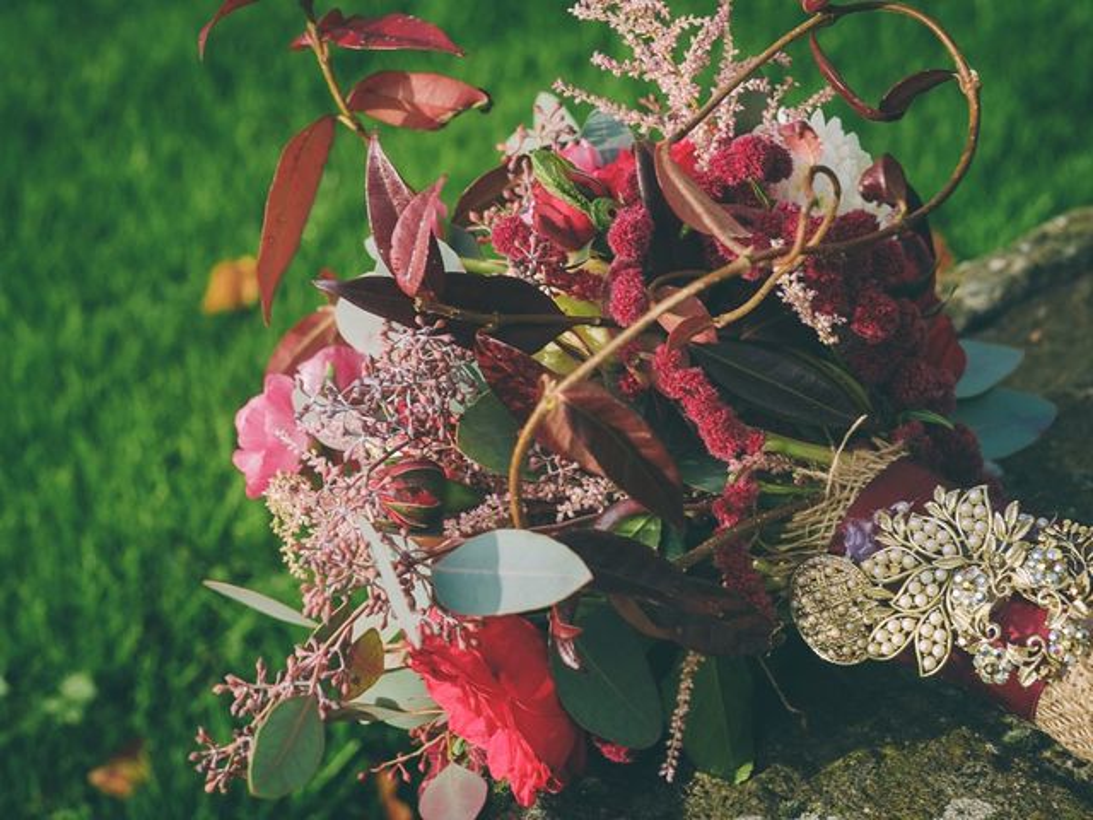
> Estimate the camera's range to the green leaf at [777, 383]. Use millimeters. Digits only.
741
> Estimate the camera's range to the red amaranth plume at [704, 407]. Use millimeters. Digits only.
706
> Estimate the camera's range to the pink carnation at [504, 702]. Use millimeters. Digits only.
727
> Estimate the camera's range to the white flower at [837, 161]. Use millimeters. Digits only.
777
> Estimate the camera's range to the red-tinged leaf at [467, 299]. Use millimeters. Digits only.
723
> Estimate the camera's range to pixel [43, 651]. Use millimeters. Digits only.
1013
